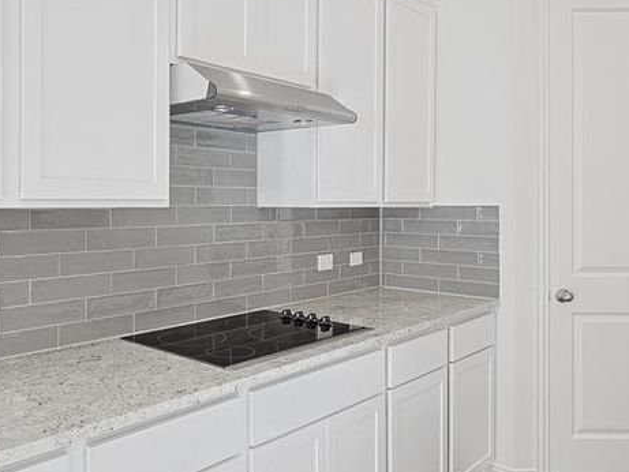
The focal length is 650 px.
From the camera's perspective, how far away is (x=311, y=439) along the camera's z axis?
7.24ft

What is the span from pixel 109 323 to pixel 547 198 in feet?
7.55

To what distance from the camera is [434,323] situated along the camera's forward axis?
290cm

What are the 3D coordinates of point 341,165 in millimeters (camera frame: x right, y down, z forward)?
(109, -310, 2904)

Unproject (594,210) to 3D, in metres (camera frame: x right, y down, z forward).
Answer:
(1.35, -0.13, 3.49)

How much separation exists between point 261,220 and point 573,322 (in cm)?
169

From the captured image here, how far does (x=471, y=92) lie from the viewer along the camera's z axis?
3.56m

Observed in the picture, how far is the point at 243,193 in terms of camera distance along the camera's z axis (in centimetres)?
285

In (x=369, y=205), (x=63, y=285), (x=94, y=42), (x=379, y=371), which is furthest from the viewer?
(x=369, y=205)

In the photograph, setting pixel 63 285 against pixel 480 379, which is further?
pixel 480 379

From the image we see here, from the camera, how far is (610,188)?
3.49 m

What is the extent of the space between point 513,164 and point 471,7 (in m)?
0.85

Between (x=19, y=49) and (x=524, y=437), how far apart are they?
303 cm

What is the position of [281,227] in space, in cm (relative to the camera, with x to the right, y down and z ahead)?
(-16, -4, 309)

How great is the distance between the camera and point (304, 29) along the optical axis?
2.58 meters

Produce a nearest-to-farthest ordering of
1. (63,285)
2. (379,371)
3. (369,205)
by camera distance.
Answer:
(63,285) < (379,371) < (369,205)

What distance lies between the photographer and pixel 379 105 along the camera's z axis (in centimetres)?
314

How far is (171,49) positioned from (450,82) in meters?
2.00

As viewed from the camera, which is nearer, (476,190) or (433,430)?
(433,430)

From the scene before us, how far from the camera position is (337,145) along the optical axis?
2874 millimetres

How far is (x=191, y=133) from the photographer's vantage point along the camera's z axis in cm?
257

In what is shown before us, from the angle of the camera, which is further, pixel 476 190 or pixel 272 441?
pixel 476 190

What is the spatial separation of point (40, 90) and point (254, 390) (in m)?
1.06
